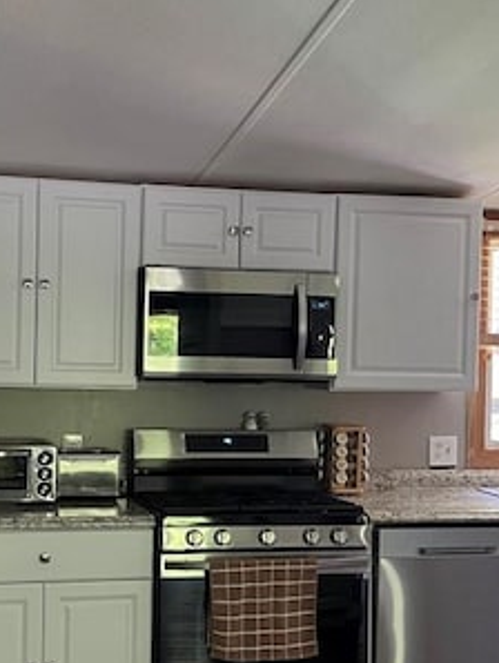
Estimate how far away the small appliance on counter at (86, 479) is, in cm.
360.9
